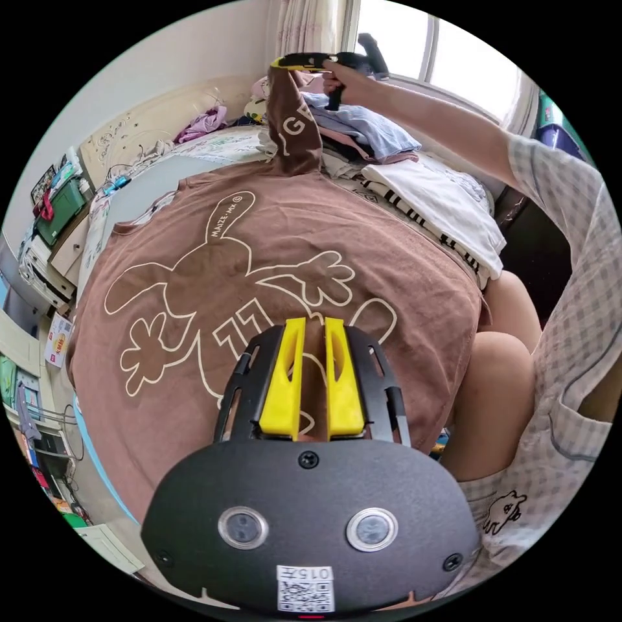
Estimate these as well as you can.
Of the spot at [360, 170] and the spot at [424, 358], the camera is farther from the spot at [360, 170].
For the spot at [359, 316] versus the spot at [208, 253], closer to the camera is the spot at [359, 316].
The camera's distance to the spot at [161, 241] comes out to 26.9cm.
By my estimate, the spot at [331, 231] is 27.5cm from the camera.
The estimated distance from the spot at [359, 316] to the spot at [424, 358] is 9.4cm.
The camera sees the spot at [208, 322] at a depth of 20.2cm.
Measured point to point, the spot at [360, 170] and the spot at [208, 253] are 44.3cm apart.
